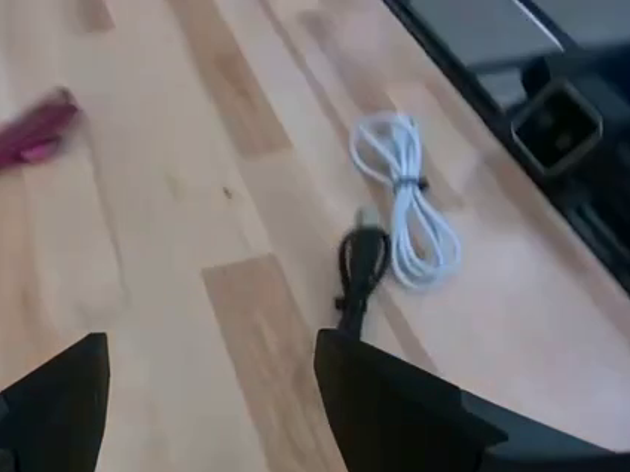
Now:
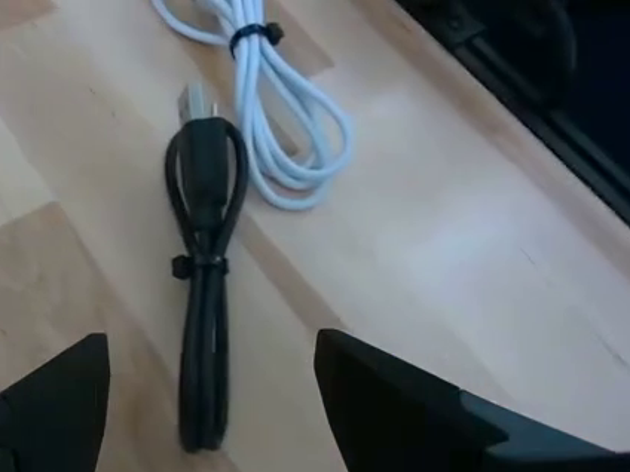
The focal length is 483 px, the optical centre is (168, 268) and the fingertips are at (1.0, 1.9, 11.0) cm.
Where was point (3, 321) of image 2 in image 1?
[239, 308]
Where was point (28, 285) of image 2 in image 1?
[255, 293]
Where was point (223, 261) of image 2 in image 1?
[364, 304]
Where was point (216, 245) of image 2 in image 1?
[361, 295]
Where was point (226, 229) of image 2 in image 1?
[369, 288]
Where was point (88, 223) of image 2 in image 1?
[290, 269]
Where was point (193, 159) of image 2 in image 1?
[358, 247]
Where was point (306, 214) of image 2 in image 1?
[425, 296]
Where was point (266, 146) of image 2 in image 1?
[404, 248]
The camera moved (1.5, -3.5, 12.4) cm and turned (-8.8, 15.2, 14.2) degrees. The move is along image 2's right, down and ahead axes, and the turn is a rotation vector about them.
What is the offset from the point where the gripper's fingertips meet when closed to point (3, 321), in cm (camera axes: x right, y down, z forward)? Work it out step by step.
Same point in image 1: (239, 308)
Lens distortion: small
With the camera's turn undone = (239, 308) rotated by (8.8, -15.2, -14.2) degrees = (110, 231)
Shift in x = 110 - 3 = 107 px
Pixels from centre = 110 - 168 = -58 px
Depth = (focal length · move right - pixels from centre · move ahead) / shift = (483 · 1.5 - (-58) · 12.4) / 107 = (724.5 - (-719.2)) / 107 = 1443.7 / 107 = 13.5 cm
Right of the camera = (x - centre x) · depth / focal length = (3 - 168) · 13.5 / 483 = -4.6 cm
Down from the camera = (y - centre y) · depth / focal length = (321 - 268) · 13.5 / 483 = 1.5 cm
From the fingertips = (right, down, depth) - fingertips = (-4.6, 1.5, 13.5) - (1.0, 1.9, 11.0) = (-5.6, -0.4, 2.5) cm
Would closing now pinch that exact spot? no
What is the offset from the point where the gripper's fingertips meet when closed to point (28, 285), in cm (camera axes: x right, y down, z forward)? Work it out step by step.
Same point in image 1: (255, 293)
Lens distortion: small
With the camera's turn undone = (255, 293) rotated by (8.8, -15.2, -14.2) degrees = (121, 213)
Shift in x = 121 - 28 = 93 px
Pixels from centre = 121 - 168 = -47 px
Depth = (focal length · move right - pixels from centre · move ahead) / shift = (483 · 1.5 - (-47) · 12.4) / 93 = (724.5 - (-582.8)) / 93 = 1307.3 / 93 = 14.1 cm
Right of the camera = (x - centre x) · depth / focal length = (28 - 168) · 14.1 / 483 = -4.1 cm
Down from the camera = (y - centre y) · depth / focal length = (285 - 268) · 14.1 / 483 = 0.5 cm
From the fingertips = (right, down, depth) - fingertips = (-4.1, 0.5, 14.1) - (1.0, 1.9, 11.0) = (-5.1, -1.4, 3.1) cm
Would closing now pinch that exact spot? no
